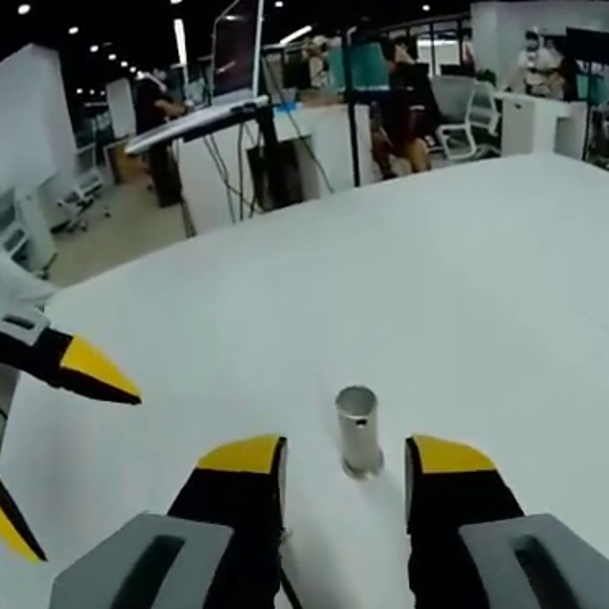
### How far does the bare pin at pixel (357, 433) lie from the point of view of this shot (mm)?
157 mm or so.

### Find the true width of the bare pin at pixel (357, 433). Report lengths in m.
The bare pin at pixel (357, 433): about 0.019 m.

